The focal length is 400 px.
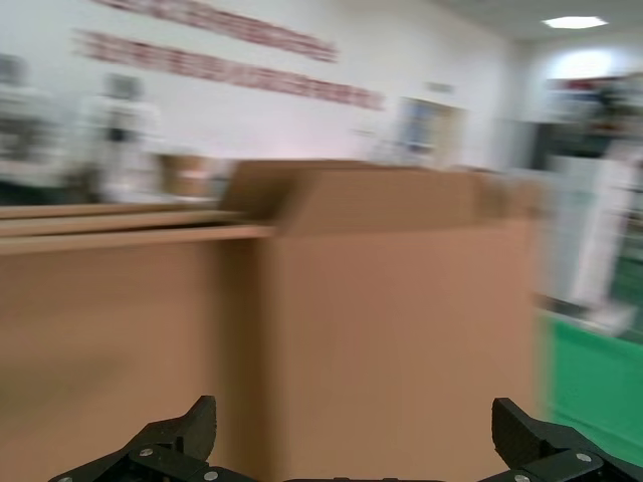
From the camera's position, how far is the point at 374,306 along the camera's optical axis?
300 mm

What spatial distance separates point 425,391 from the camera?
0.327 meters

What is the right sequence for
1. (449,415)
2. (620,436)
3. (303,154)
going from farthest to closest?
1. (303,154)
2. (620,436)
3. (449,415)

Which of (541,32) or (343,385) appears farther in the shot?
(541,32)

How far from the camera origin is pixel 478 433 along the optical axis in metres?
0.352

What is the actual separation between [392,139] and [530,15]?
245.8 cm

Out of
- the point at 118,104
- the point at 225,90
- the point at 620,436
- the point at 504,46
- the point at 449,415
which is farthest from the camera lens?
the point at 504,46

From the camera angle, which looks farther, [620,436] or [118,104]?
[118,104]

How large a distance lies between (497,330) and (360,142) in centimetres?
521.6

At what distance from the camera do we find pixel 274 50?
4415 millimetres

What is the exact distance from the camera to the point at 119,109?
304.8 centimetres

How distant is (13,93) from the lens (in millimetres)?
2838

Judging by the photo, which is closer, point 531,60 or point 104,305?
point 104,305

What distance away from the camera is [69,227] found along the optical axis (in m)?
0.243

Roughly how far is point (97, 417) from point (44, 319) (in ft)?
0.236

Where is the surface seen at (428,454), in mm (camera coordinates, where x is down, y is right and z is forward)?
(182, 91, 337)

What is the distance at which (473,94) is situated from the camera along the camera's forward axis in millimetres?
6289

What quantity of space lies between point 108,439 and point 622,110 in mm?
2744

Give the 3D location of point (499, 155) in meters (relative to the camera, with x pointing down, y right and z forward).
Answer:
(-1.497, 2.985, 6.638)

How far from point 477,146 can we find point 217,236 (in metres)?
7.152

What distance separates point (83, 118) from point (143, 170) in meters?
1.099

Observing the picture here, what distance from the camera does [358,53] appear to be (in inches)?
197.61

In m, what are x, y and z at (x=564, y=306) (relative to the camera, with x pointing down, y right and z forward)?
(0.358, 1.355, 2.199)
